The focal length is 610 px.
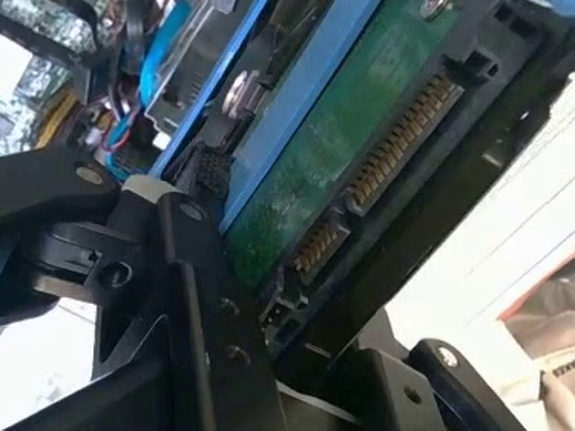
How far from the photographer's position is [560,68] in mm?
86

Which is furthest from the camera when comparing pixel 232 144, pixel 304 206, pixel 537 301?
pixel 537 301

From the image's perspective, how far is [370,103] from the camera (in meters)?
0.101

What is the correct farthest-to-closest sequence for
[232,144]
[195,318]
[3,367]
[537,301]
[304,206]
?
[537,301] > [3,367] > [232,144] > [304,206] > [195,318]

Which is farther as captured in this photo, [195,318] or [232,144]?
[232,144]

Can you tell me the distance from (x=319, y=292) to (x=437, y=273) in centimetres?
42.9

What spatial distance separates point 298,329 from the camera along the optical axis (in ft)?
0.349

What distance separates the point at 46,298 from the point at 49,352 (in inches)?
8.76

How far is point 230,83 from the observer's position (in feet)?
0.524

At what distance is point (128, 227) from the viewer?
10.7 cm

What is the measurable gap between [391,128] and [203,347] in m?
0.045

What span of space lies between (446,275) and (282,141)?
42.3 cm

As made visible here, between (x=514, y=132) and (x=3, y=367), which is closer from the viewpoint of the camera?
(x=514, y=132)

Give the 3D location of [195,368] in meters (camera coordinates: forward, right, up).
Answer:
(0.076, -0.012, -0.019)

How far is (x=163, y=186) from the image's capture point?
0.128m

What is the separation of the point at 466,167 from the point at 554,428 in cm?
61.8

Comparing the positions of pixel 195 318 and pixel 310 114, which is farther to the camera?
pixel 310 114

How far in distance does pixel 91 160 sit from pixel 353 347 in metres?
0.059

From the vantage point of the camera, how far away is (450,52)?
0.090 m

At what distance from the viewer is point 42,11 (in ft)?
1.144

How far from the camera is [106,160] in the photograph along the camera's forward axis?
0.315 metres

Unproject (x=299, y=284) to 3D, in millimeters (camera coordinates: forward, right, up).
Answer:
(105, 2, -12)

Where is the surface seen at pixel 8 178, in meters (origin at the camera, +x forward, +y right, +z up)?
(0.092, -0.044, 0.006)
